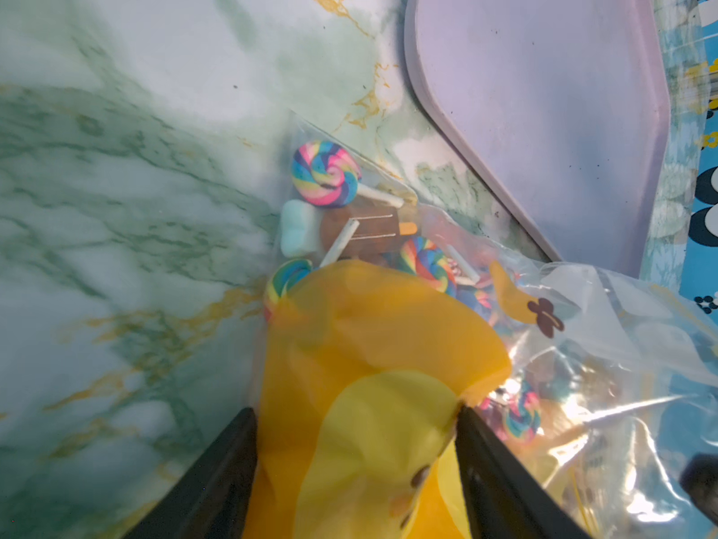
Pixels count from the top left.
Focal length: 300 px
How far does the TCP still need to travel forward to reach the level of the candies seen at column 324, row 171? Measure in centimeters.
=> 4.6 centimeters
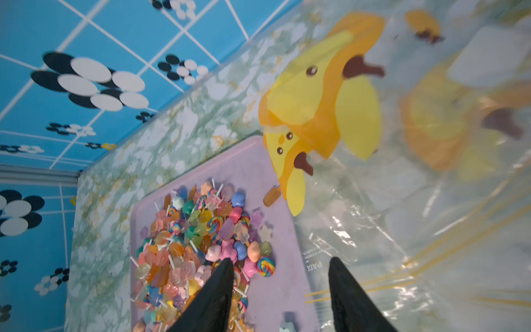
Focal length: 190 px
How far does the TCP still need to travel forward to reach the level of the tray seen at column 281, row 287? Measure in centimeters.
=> 8.1 centimeters
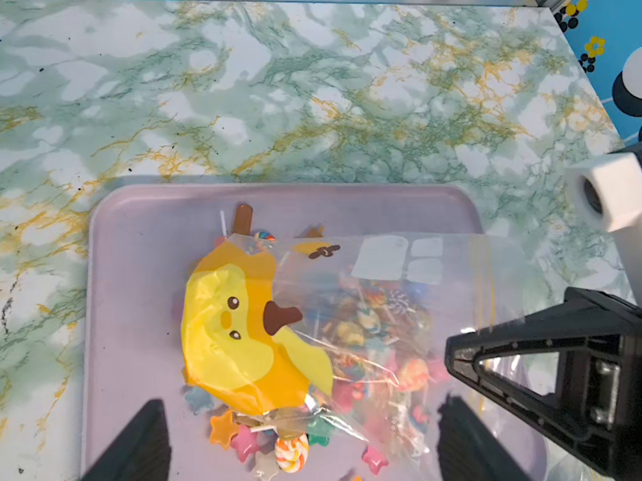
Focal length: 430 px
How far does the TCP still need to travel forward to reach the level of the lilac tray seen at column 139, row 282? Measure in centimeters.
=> 20.1 centimeters
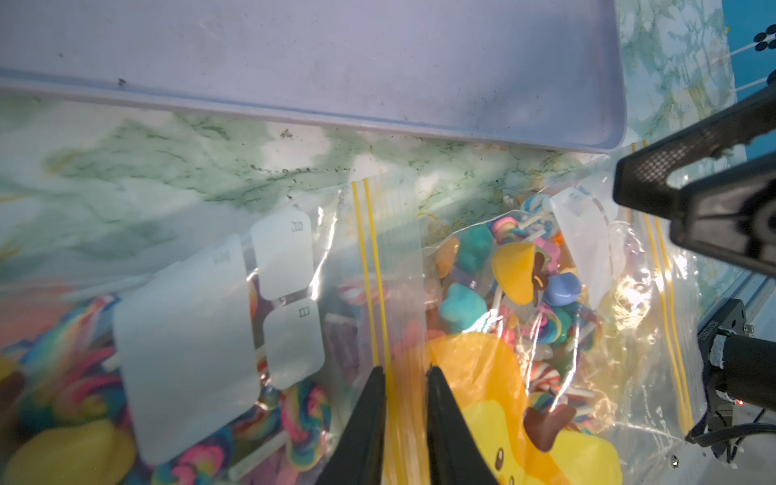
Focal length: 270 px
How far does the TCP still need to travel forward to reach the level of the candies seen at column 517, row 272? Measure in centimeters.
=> 4.3 centimeters
